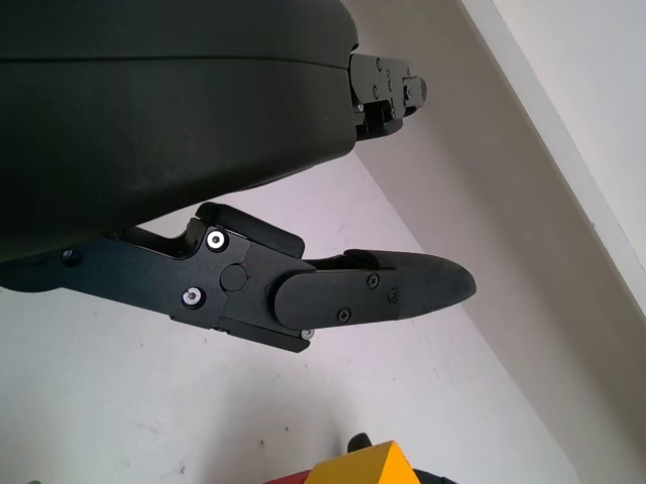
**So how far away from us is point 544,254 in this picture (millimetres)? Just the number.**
609

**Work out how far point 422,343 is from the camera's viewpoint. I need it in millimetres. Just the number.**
450

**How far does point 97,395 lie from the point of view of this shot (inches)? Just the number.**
7

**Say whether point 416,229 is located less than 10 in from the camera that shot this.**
Nope

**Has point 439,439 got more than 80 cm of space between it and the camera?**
Nope

